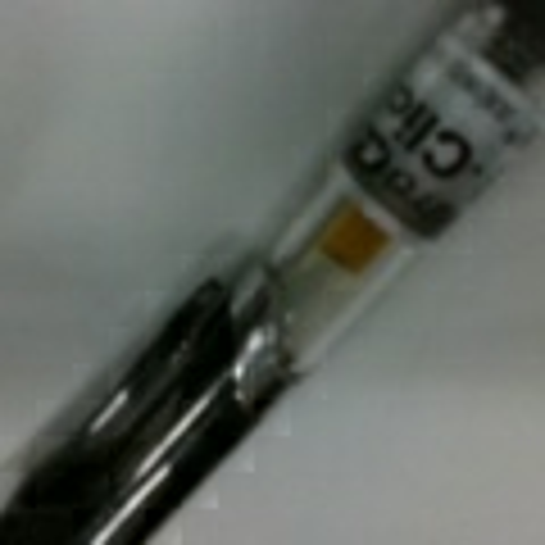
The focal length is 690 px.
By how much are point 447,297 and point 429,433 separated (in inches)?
0.72

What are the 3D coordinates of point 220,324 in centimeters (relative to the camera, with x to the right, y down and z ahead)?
(-0.8, 0.3, 7.0)

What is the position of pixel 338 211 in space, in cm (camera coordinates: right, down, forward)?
(0.4, -0.8, 6.5)

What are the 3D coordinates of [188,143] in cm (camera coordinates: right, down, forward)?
(-1.1, -1.5, 6.9)

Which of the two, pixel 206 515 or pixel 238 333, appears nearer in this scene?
pixel 238 333

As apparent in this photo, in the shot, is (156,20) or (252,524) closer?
(156,20)

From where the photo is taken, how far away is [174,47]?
66 mm

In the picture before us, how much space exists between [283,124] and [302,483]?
4.5cm

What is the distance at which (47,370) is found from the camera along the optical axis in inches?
3.19

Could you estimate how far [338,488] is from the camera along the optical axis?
3.44 inches

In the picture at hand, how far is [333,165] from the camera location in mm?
70

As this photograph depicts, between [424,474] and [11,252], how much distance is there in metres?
0.055

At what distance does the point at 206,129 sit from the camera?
0.069m

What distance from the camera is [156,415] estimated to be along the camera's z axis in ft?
0.246

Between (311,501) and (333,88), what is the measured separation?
5.1 centimetres

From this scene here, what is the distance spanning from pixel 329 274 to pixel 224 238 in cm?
1.3

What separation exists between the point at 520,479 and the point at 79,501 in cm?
5.3

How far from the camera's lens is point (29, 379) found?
82 mm

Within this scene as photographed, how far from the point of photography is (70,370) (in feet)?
0.266

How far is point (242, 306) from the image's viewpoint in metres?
0.069

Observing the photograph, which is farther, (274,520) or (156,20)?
(274,520)
